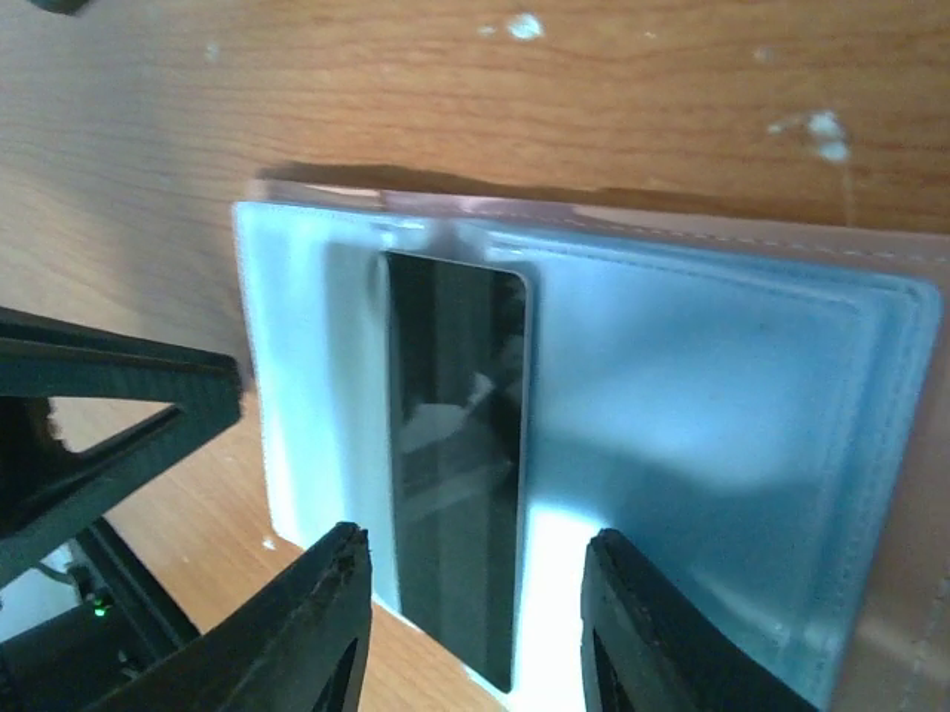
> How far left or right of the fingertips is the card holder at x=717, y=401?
3.3 cm right.
